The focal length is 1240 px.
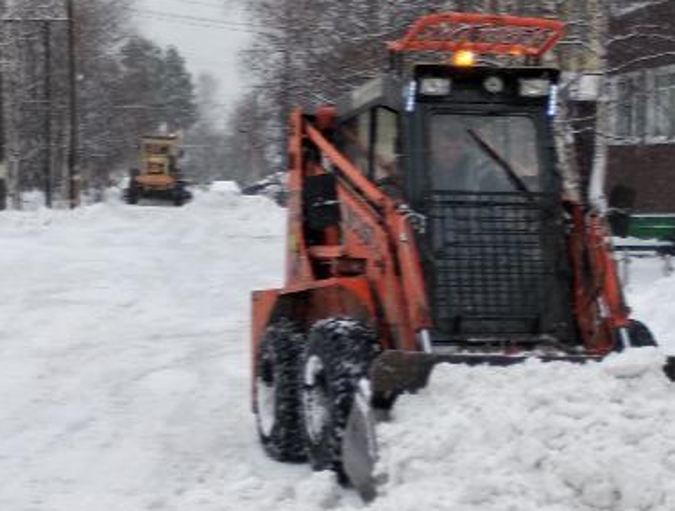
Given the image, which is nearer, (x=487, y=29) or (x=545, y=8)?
(x=487, y=29)

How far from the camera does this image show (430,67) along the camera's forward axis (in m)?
7.87

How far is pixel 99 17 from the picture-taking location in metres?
56.7

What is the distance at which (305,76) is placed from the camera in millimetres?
28216

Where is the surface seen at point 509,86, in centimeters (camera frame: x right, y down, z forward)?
(114, -112, 819)

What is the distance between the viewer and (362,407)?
6817 millimetres

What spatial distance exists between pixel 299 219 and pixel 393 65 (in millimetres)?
1687

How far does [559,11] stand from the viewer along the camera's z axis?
1616 cm

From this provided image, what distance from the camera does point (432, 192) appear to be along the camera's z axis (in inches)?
309

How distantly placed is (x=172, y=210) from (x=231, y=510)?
121 feet

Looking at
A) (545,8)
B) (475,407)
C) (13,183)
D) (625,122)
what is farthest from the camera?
(13,183)

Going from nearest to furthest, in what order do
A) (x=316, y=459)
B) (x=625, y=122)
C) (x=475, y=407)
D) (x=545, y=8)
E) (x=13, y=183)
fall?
(x=475, y=407), (x=316, y=459), (x=545, y=8), (x=625, y=122), (x=13, y=183)

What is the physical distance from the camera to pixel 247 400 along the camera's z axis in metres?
11.0

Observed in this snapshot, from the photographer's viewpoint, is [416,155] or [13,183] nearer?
[416,155]

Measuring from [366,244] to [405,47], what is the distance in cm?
132

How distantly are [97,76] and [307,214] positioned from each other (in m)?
50.8

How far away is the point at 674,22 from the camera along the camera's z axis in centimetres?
2543

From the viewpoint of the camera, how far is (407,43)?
804cm

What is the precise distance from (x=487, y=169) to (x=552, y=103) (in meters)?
0.65

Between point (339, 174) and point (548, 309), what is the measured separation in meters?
1.78

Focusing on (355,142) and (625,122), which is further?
(625,122)

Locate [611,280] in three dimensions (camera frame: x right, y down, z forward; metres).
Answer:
(1.76, 0.16, 7.90)

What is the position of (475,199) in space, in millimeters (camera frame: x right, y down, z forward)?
(889, -358, 7950)
